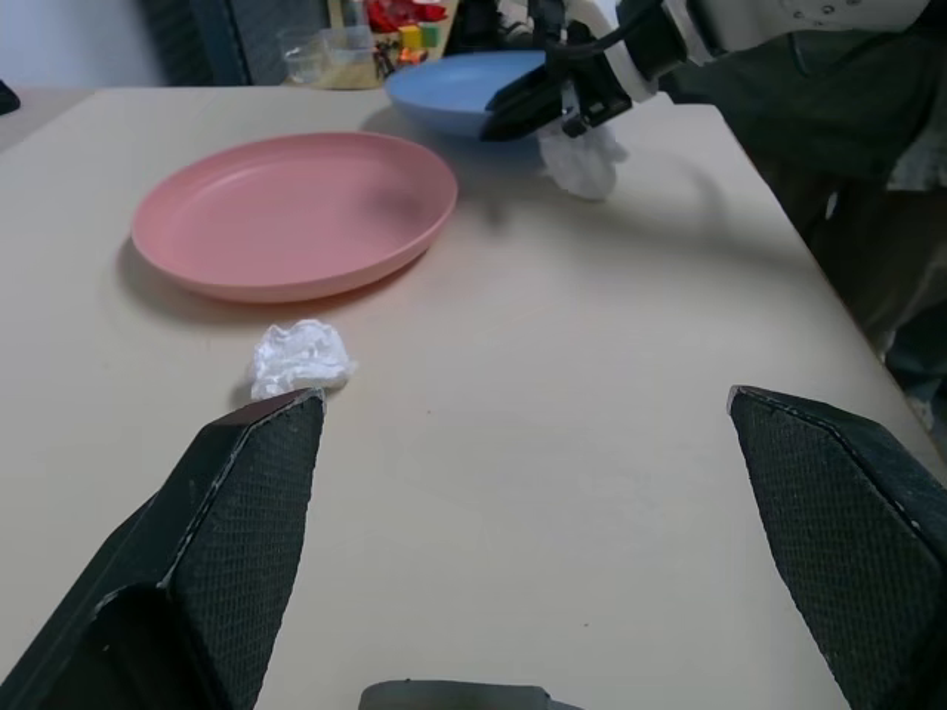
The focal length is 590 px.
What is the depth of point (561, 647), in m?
0.18
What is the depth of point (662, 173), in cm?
43.3
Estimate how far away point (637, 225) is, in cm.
37.9
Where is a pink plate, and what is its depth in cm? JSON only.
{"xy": [293, 218], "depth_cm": 38.1}
